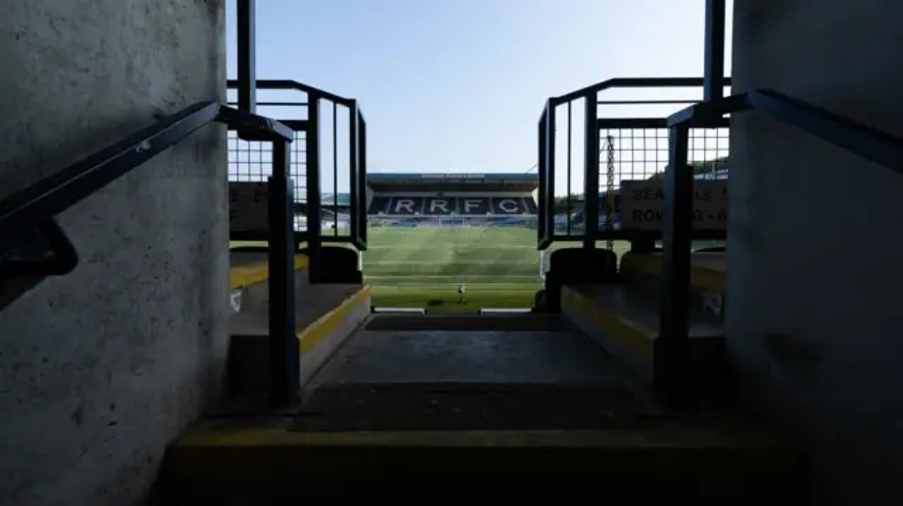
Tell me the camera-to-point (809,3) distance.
259 centimeters.

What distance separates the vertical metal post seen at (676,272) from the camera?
294 centimeters.

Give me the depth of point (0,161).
202 centimeters.

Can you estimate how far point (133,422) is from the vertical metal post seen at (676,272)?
196 centimeters.

